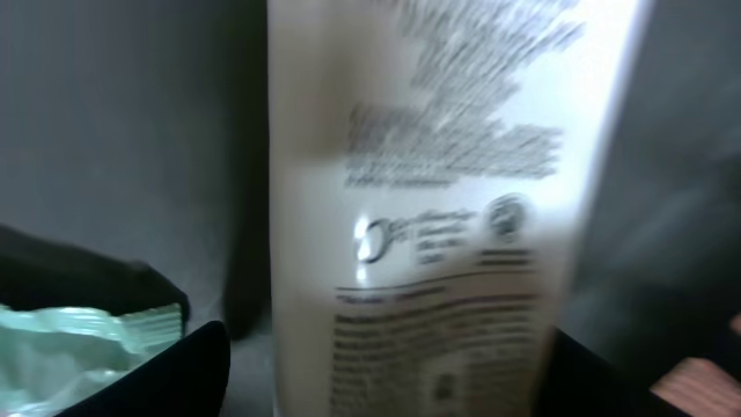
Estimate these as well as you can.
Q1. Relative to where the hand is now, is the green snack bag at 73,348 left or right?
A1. Left.

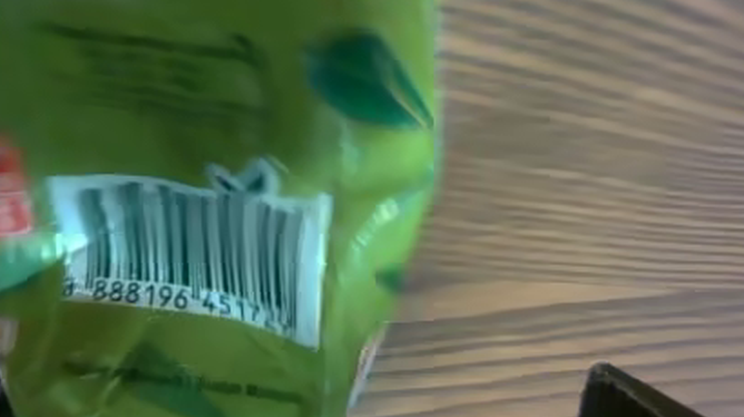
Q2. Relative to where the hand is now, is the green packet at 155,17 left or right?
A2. Left.

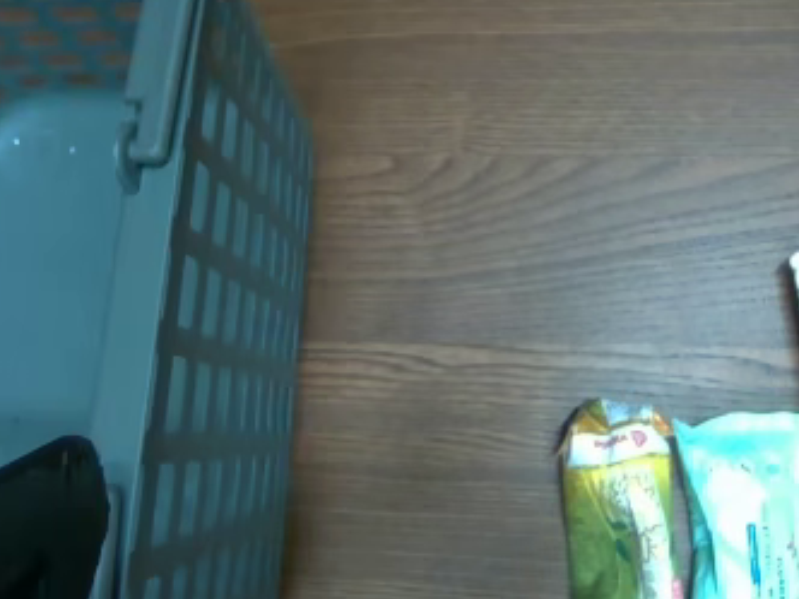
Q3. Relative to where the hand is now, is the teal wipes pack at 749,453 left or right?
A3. Right.

